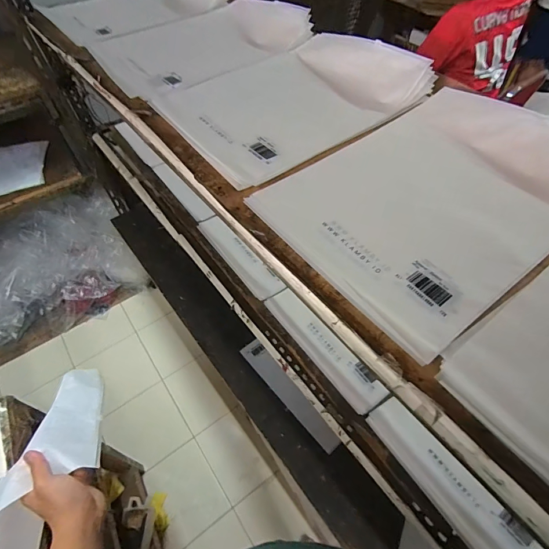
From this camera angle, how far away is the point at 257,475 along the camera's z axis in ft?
4.17

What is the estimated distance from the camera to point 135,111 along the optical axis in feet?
2.04

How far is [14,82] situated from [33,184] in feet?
1.16

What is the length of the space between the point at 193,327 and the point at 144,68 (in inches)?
28.83

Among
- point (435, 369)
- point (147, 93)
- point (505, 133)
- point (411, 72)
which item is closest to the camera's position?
point (435, 369)

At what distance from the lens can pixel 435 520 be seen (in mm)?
532

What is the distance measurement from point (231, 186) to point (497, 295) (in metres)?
0.36

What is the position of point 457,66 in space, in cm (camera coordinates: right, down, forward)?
(77.0, -87.1, 146.4)

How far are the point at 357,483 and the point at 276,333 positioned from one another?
1.476 ft

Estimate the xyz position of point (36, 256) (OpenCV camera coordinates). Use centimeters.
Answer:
(-111.1, -8.2, 167.5)

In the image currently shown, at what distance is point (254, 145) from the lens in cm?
55.1

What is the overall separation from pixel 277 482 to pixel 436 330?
1155 millimetres

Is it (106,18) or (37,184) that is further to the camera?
(37,184)

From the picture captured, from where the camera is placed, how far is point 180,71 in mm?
703

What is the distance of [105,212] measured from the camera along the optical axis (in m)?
1.76

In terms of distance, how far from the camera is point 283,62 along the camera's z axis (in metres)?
0.70

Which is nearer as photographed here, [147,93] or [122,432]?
[147,93]

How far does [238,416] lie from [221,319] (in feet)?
1.59

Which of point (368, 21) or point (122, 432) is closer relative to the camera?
point (122, 432)

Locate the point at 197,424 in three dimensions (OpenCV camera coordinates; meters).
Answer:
(-0.303, 0.600, 1.392)

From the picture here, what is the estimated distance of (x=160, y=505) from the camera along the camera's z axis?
4.012 feet

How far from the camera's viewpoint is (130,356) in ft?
5.27

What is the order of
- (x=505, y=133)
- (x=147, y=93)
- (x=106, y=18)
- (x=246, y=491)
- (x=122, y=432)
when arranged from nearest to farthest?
(x=505, y=133)
(x=147, y=93)
(x=106, y=18)
(x=246, y=491)
(x=122, y=432)
